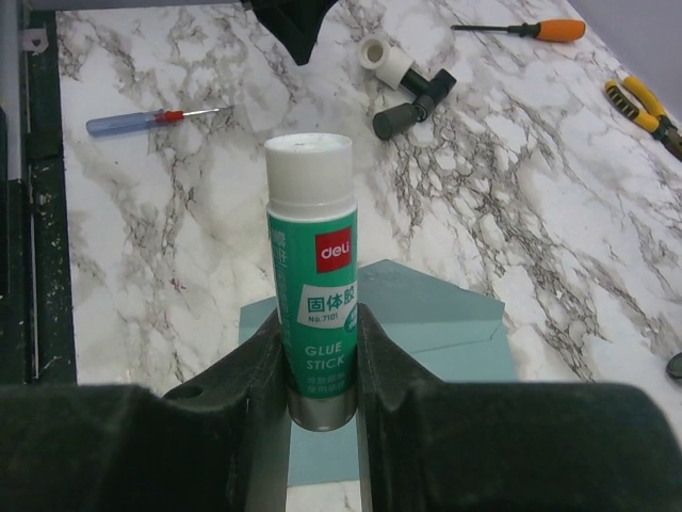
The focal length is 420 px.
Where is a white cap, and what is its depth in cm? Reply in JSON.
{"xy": [309, 165], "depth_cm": 7.7}
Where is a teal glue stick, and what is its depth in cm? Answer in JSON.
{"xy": [311, 207], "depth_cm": 8.1}
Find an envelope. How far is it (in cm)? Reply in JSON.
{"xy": [449, 325], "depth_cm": 35.0}
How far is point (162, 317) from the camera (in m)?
0.32
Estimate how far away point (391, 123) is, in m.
0.42
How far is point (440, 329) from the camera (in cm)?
34.7
